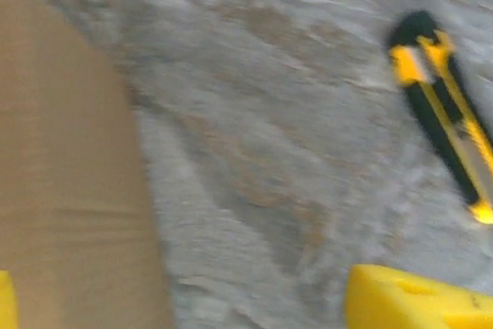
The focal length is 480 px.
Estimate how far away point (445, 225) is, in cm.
30.5
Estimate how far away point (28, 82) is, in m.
0.192
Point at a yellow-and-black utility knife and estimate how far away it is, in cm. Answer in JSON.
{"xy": [422, 54], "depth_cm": 31.8}
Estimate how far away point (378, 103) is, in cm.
33.0
